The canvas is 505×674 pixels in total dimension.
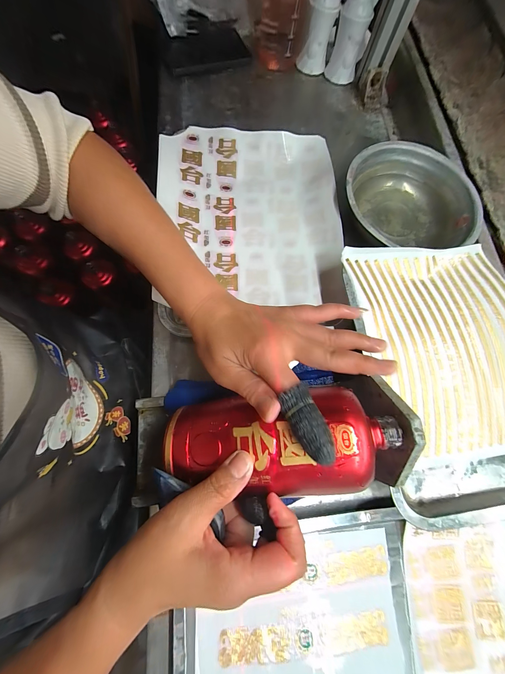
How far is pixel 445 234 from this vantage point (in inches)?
15.27

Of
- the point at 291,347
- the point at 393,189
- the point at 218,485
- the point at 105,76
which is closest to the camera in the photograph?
the point at 218,485

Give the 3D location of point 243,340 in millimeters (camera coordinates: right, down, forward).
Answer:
(-7, 3, 199)

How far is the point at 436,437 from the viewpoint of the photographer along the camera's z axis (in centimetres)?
27.0

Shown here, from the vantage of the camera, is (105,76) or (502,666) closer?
(502,666)

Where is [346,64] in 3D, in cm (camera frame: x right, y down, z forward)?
(18.0, -52.2, 47.5)

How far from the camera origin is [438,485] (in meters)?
0.26

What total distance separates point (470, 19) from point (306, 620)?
106.4 centimetres

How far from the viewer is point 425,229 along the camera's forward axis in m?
0.41

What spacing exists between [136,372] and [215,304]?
0.655ft

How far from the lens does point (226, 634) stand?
24.1cm

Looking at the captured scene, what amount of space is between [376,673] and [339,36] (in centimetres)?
90.5

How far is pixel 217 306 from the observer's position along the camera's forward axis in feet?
0.72

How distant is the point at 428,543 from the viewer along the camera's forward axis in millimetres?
279

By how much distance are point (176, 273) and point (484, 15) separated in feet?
2.81

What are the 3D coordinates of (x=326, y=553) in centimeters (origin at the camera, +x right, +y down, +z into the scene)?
(8.0, 23.6, 27.1)

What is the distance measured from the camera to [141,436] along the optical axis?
10.68 inches

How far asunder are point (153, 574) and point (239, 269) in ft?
1.06

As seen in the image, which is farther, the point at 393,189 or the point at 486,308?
the point at 393,189

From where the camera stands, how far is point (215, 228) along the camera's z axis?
373 millimetres

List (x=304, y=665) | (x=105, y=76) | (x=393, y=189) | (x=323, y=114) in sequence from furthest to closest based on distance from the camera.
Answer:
(x=105, y=76) > (x=323, y=114) > (x=393, y=189) > (x=304, y=665)

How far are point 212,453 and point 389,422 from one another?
147 millimetres

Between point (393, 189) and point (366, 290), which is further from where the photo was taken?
point (393, 189)
